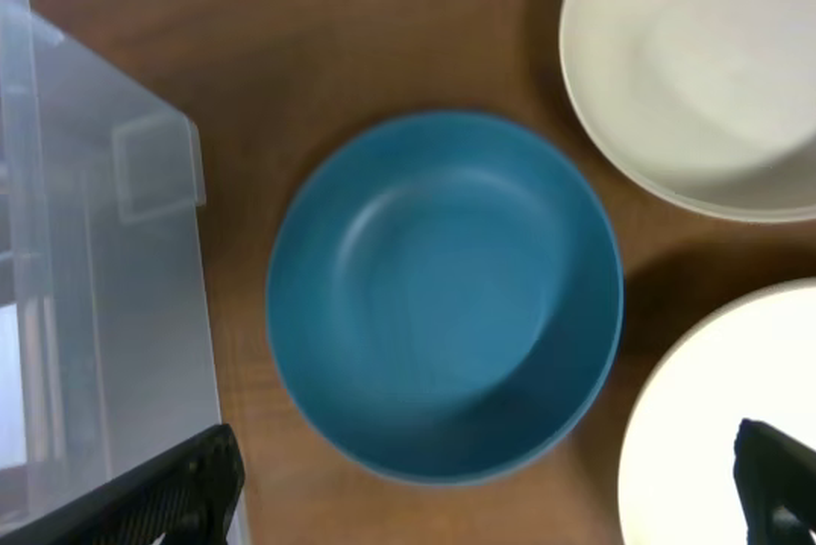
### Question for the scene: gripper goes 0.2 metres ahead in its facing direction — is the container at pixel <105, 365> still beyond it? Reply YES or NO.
NO

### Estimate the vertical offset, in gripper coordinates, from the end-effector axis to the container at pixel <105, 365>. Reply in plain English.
The up/down move of the end effector in its own frame that lines it up with the container at pixel <105, 365> is 0.079 metres down.

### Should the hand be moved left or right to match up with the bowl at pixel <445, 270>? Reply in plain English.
The side of the gripper that the bowl at pixel <445, 270> is on is the left.

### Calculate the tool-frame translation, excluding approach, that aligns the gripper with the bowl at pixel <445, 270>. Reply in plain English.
The alignment correction needed for the bowl at pixel <445, 270> in the gripper's own frame is 0.021 metres left and 0.059 metres down.

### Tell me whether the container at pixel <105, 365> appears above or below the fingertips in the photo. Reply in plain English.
In the photo, the container at pixel <105, 365> is above the fingertips.

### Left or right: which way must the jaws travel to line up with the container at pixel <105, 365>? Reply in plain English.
To line up with the container at pixel <105, 365>, the gripper must shift left.

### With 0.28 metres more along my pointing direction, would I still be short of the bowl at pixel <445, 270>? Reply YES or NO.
NO

